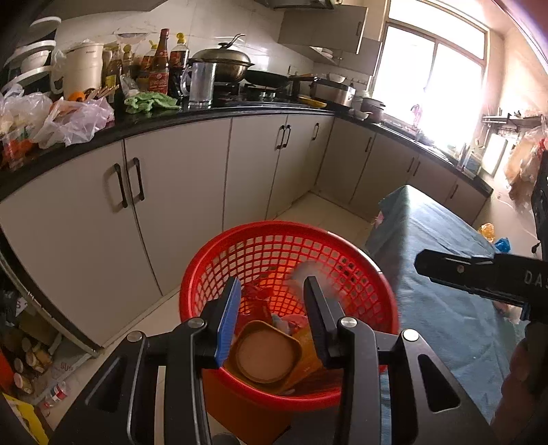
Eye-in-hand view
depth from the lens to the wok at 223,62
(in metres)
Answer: 0.686
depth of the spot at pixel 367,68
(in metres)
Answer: 1.497
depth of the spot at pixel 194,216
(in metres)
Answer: 0.767
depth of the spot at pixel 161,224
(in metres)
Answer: 0.636
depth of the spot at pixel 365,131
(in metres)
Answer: 1.404
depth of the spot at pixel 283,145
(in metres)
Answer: 1.058
